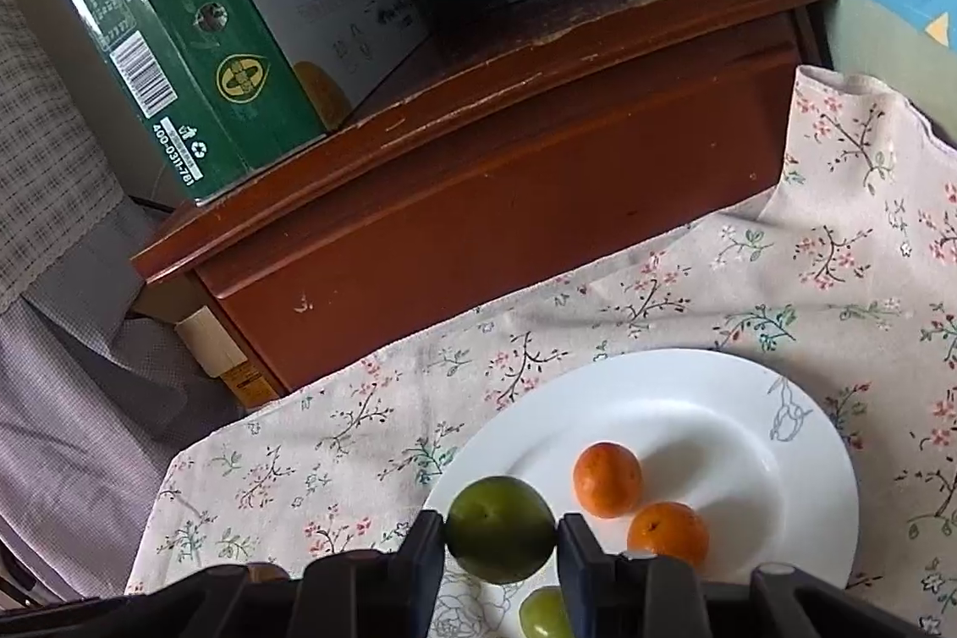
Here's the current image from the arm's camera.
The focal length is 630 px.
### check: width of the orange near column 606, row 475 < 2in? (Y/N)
Y

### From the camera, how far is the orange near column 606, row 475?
roughly 10.3in

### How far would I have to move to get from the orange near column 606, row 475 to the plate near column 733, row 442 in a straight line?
roughly 2.6in

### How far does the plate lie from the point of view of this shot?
roughly 10.8in

